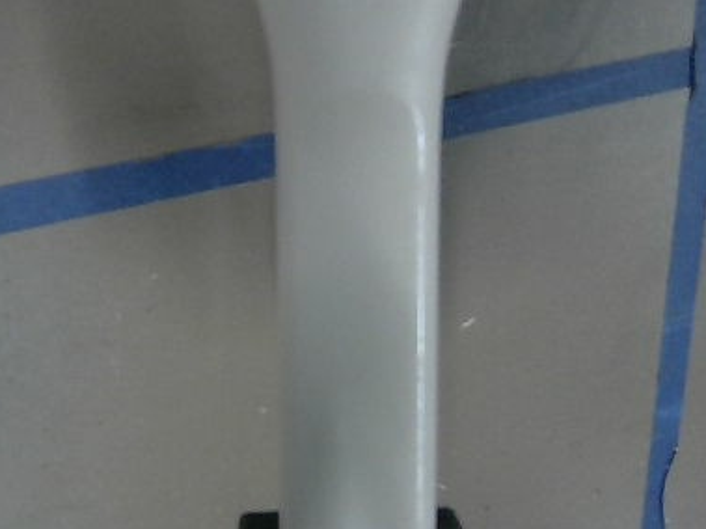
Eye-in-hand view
Tell me whether pixel (434, 97) is closer to the camera than pixel (472, 200).
=> Yes
how far between pixel (472, 200) and pixel (51, 92)
=> 99 millimetres
Check whether the distance from the camera to pixel (51, 92) exceeds 300 millimetres.
=> No
Which is at less depth: pixel (513, 351) or pixel (30, 356)?
=> Pixel (30, 356)
